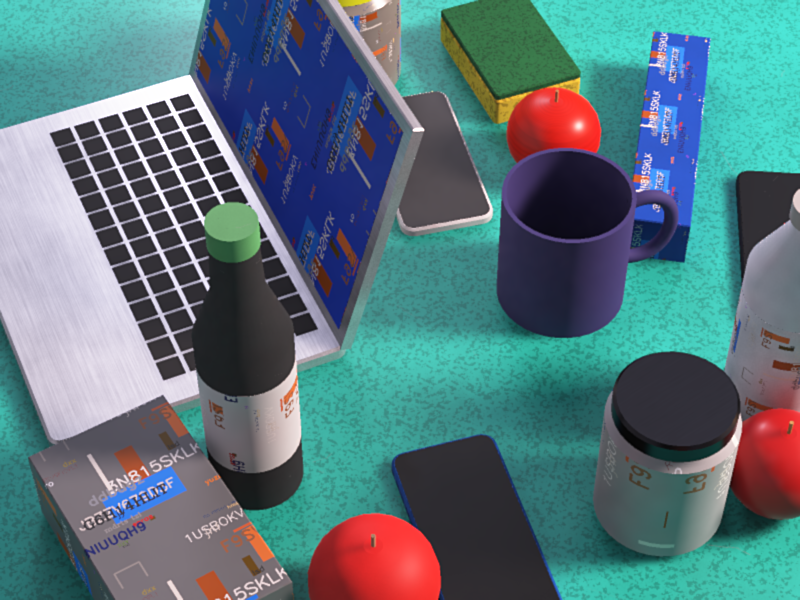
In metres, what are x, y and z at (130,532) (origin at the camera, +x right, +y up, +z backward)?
(-0.158, -0.137, -1.049)

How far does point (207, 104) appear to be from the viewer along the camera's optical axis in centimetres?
136.6

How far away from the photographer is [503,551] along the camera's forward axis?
1101 millimetres

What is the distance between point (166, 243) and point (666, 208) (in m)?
0.35

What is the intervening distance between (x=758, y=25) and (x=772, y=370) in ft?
1.43

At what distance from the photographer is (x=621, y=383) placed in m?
1.06

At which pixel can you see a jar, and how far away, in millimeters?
[667,453], 1029 millimeters

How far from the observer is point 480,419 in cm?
118.0

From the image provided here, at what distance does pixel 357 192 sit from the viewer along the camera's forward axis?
1159mm

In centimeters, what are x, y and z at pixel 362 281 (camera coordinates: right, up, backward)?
(-2.4, 1.2, -116.7)

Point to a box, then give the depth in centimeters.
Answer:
[670, 136], 130.6 centimeters

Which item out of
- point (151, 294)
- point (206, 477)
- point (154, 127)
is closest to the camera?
point (206, 477)

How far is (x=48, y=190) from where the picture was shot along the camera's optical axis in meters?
1.31

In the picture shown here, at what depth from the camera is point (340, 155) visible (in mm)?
1175

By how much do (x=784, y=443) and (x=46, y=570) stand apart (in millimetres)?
459

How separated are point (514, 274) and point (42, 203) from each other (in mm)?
354

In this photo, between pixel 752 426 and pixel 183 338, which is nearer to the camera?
pixel 752 426

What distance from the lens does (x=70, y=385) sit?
118.4 centimetres

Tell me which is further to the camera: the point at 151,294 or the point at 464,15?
the point at 464,15
